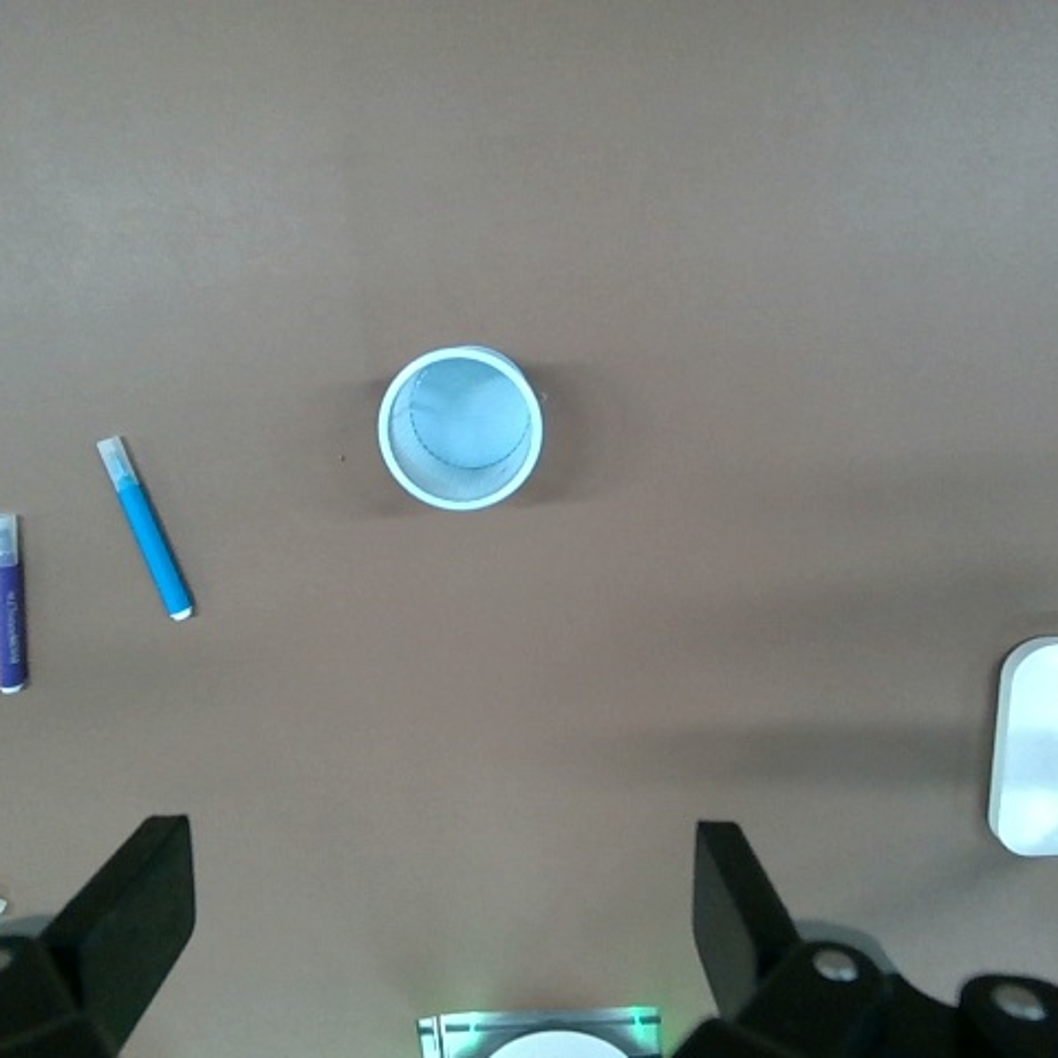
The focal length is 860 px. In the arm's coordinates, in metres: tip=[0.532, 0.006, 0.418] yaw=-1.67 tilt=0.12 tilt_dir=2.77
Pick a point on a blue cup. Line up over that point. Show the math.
Blue cup: pixel (461, 428)
Going straight down, the gripper lands at: (506, 479)
Offset right in the image ≈ -0.028 m
Offset up in the image ≈ 0.035 m
Image right, in the arm's axes = (cos(yaw), sin(yaw)) = (cos(-1.67), sin(-1.67)) = (-0.099, -0.995)
Image up, in the arm's axes = (-sin(yaw), cos(yaw)) = (0.995, -0.099)
Move = offset right × image right + offset up × image up = -0.028 × (-0.099, -0.995) + 0.035 × (0.995, -0.099) = (0.038, 0.024) m
Target = tip + move = (0.532, 0.006) + (0.038, 0.024) = (0.570, 0.030) m
Distance to move = √(0.038² + 0.024²) = 0.045 m
Lined up before moving (within 0.02 m)? 0.045 ≥ 0.02, so no
